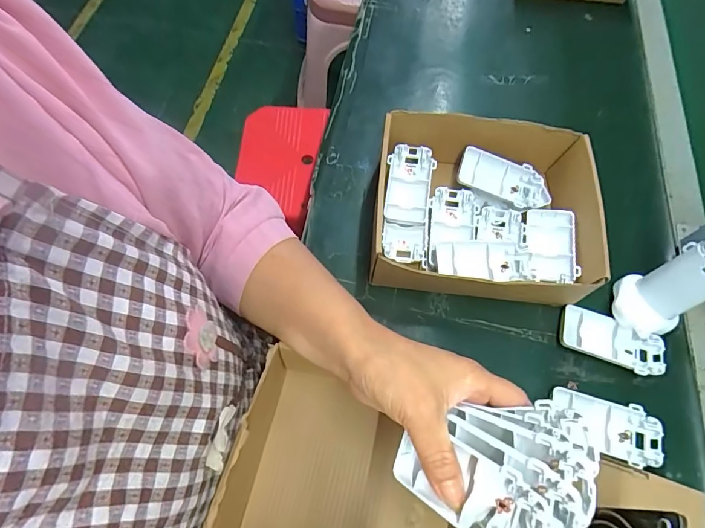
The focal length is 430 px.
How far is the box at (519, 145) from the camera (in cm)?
44.6
